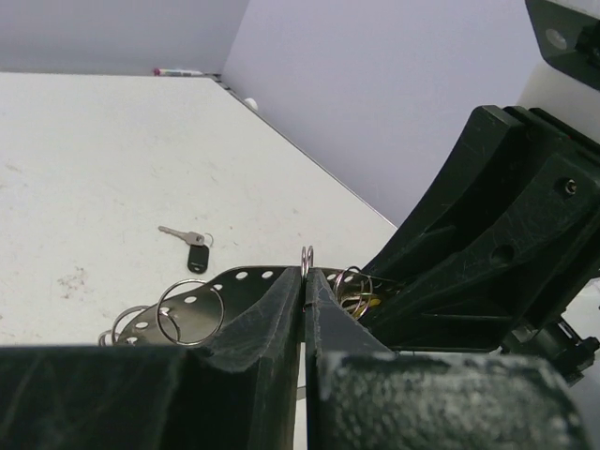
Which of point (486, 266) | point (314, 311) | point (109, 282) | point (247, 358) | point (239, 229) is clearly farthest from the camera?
point (239, 229)

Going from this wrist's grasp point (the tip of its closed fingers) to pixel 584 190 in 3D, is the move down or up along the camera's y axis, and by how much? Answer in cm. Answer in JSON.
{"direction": "up", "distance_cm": 3.1}

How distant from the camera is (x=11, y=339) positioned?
0.312m

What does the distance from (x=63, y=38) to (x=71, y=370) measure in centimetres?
75.4

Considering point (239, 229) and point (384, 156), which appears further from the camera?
point (384, 156)

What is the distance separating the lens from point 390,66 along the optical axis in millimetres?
745

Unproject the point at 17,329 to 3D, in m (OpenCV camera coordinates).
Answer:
(-0.218, 0.081, 0.319)

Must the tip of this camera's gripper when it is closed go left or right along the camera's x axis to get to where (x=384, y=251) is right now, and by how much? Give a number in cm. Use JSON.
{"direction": "right", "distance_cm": 3.8}

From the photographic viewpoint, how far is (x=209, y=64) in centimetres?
90.7

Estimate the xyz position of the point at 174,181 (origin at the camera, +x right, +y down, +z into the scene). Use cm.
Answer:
(-16.6, -5.8, 55.0)

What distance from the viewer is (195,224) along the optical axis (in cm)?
50.3

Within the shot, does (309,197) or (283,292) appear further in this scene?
(309,197)

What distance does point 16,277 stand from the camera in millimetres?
351

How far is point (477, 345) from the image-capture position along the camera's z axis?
19.1 centimetres

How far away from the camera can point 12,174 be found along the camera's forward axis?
43.3cm

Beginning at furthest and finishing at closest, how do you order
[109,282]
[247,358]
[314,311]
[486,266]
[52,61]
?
[52,61], [109,282], [486,266], [314,311], [247,358]

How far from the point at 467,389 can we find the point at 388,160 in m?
0.795

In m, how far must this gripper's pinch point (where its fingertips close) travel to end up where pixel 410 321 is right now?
0.058

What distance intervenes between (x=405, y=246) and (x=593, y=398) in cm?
67.2

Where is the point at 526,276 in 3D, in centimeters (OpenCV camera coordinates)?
(9.7, 2.2, 16.9)

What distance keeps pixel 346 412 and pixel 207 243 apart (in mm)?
472

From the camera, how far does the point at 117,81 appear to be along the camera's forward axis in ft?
2.233

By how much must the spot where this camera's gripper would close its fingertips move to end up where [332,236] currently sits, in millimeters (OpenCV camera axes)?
(49, -1, 478)

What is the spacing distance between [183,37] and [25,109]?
377 mm

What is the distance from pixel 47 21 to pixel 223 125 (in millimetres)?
290

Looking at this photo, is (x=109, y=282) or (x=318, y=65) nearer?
(x=109, y=282)

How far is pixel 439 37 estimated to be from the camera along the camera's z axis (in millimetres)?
689
